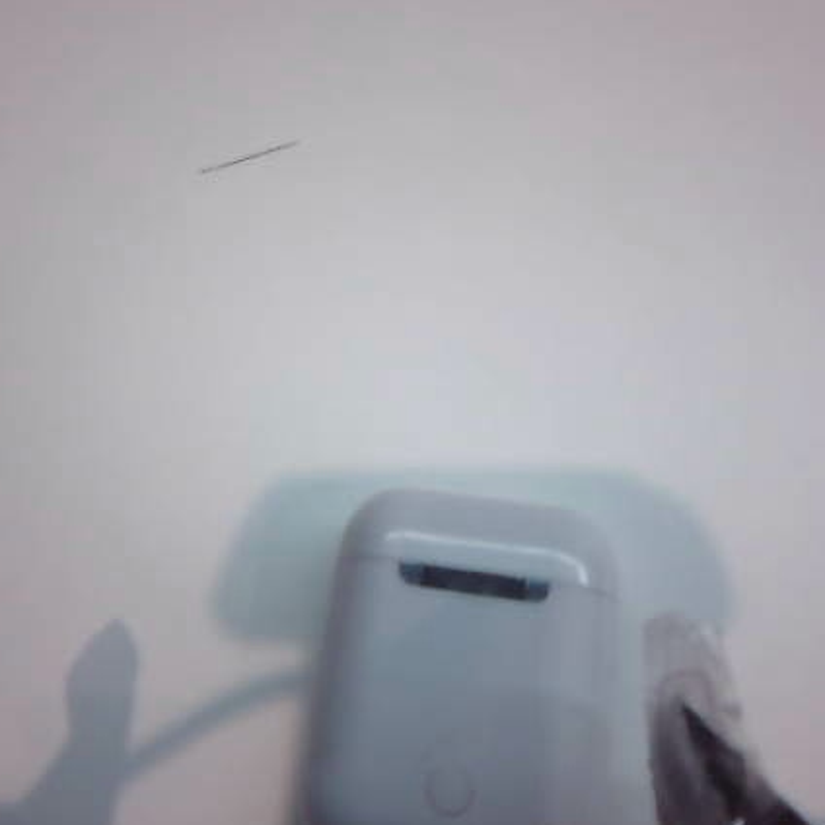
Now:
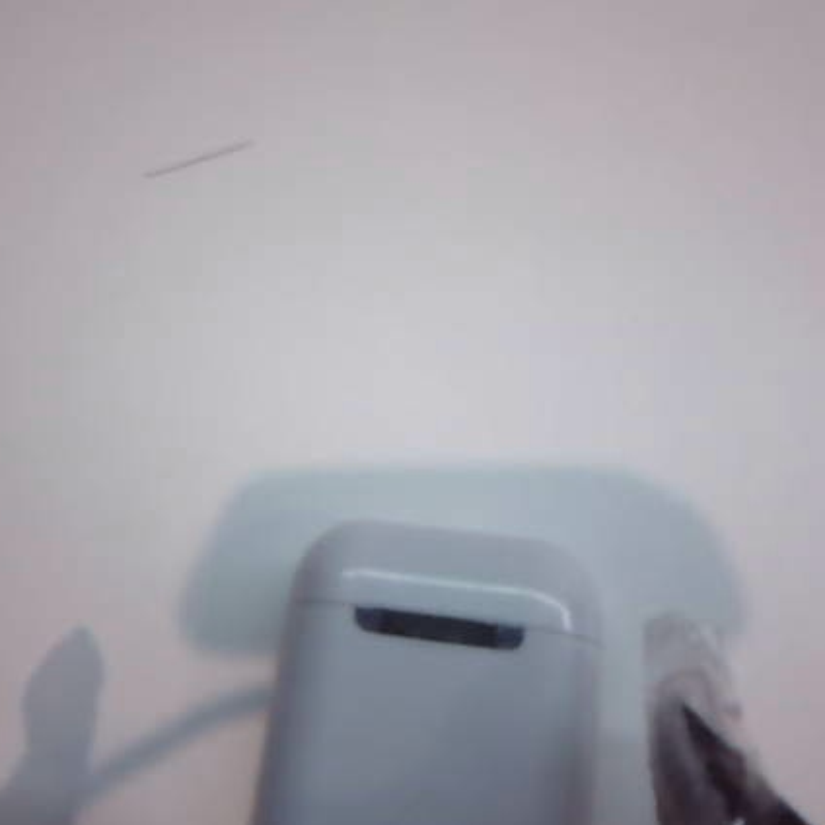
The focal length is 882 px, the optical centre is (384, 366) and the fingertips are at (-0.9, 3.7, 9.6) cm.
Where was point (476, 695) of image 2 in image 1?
[505, 643]
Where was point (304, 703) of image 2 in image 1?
[352, 654]
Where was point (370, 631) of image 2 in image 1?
[413, 584]
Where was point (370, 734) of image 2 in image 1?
[412, 679]
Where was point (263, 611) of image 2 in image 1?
[294, 601]
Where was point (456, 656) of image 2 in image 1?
[489, 608]
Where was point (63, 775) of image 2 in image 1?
[103, 759]
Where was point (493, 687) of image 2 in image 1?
[520, 636]
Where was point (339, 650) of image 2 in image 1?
[385, 603]
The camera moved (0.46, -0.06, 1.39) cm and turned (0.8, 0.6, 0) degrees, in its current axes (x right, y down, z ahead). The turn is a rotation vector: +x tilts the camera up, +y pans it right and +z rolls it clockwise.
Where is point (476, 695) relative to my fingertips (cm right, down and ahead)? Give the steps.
Match in image 1: (505, 643)
Lens distortion: small
Without the rotation = (505, 643) rotated by (-0.8, -0.6, 0) degrees = (496, 656)
Shift in y = 656 - 695 = -39 px
Pixels from centre = 656 - 366 = 290 px
Depth = (focal length * move down - pixels from centre * move ahead) / shift = (882 * (-0.06) - 290 * 1.39) / (-39) = (-52.92 - 403.1) / (-39) = -456.02 / (-39) = 11.7 cm
Right of the camera = (x - centre x) * depth / focal length = (476 - 384) * 11.7 / 882 = 1.2 cm
Down from the camera = (y - centre y) * depth / focal length = (695 - 366) * 11.7 / 882 = 4.4 cm
Offset = (right, down, depth) - fingertips = (1.2, 4.4, 11.7) - (-0.9, 3.7, 9.6) = (2.1, 0.7, 2.1) cm
Between the fingers? no
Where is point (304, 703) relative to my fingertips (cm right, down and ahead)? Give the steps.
Match in image 1: (352, 654)
Lens distortion: small
Without the rotation = (352, 654) rotated by (-0.8, -0.6, 0) degrees = (343, 668)
Shift in x = 343 - 304 = 39 px
Pixels from centre = 343 - 384 = -41 px
Depth = (focal length * move right - pixels from centre * move ahead) / shift = (882 * 0.46 - (-41) * 1.39) / 39 = (405.72 - (-56.99)) / 39 = 462.71 / 39 = 11.9 cm
Right of the camera = (x - centre x) * depth / focal length = (304 - 384) * 11.9 / 882 = -1.1 cm
Down from the camera = (y - centre y) * depth / focal length = (703 - 366) * 11.9 / 882 = 4.5 cm
Offset = (right, down, depth) - fingertips = (-1.1, 4.5, 11.9) - (-0.9, 3.7, 9.6) = (-0.2, 0.8, 2.3) cm
Between the fingers? no
